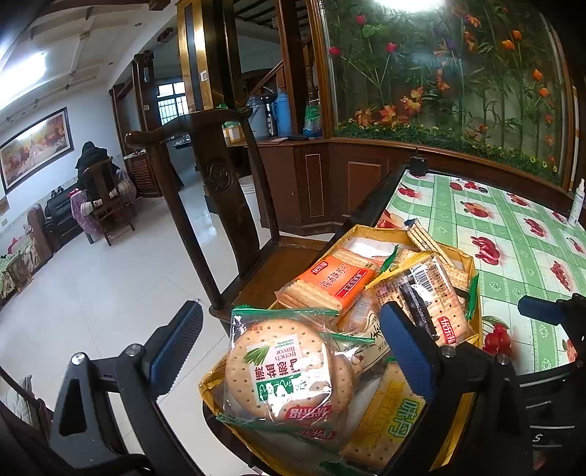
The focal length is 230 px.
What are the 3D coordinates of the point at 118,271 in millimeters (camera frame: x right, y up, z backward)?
(-1579, -275, -1615)

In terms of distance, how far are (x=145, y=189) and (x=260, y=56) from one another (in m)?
3.162

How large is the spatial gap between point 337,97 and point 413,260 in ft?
4.845

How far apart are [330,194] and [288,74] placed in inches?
36.93

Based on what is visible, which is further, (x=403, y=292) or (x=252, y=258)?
(x=252, y=258)

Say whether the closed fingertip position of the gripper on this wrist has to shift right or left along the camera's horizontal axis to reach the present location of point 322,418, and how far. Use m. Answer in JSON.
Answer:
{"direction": "right", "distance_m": 0.020}

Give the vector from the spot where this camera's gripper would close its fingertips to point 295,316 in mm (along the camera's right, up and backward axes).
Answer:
(4, -18, -24)

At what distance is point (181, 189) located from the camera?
332.9cm

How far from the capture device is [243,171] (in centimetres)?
203.4

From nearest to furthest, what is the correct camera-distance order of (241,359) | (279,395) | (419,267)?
1. (279,395)
2. (241,359)
3. (419,267)

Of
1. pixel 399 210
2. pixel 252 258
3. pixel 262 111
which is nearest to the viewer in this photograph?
pixel 399 210

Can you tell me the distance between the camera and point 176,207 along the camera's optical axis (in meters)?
0.447

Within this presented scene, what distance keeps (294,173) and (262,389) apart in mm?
1469

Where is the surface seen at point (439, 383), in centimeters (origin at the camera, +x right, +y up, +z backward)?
(5.0, -4.8, -5.2)

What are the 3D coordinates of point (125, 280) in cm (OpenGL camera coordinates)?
(-138.9, -32.4, -151.1)

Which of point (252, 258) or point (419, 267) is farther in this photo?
point (252, 258)

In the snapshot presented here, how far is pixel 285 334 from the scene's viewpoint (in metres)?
0.144

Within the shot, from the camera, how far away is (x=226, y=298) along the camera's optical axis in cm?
63.0

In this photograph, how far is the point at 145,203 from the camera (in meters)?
3.095

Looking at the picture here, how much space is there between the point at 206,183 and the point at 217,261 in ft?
3.790

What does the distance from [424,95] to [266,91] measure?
122.1 centimetres

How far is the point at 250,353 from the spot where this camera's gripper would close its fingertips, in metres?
0.050

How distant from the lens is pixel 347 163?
1411 millimetres

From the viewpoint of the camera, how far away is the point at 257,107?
4.671ft

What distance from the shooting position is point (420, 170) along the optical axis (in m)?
0.608

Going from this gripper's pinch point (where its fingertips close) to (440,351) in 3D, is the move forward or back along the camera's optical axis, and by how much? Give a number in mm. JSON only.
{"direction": "back", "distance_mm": 65}

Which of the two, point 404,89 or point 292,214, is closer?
point 404,89
